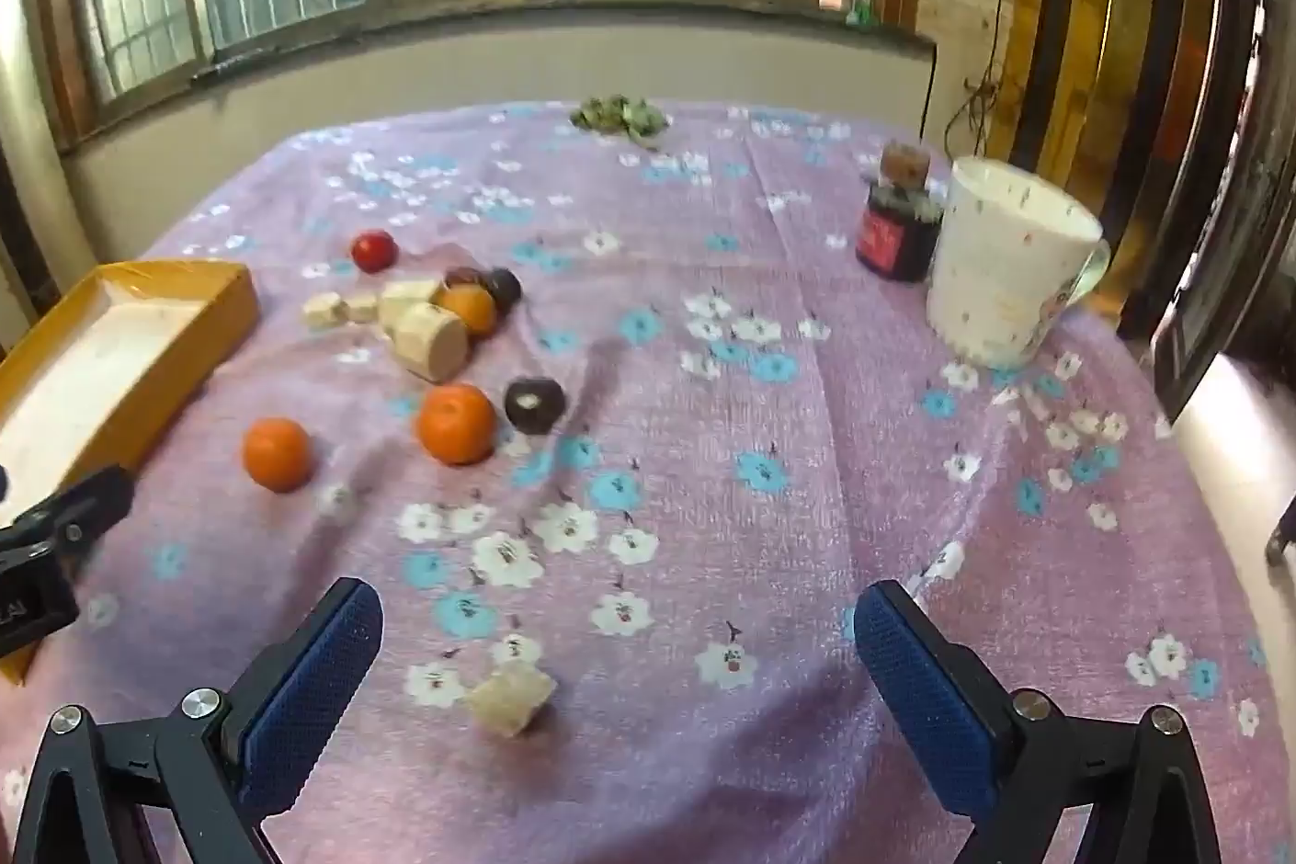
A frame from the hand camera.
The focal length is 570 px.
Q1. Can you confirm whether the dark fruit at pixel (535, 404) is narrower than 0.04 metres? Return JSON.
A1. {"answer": true}

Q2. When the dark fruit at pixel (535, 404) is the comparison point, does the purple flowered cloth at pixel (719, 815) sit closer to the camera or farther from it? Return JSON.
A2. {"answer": "closer"}

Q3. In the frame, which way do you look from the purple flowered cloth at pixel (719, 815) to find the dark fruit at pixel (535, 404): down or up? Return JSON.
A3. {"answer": "up"}

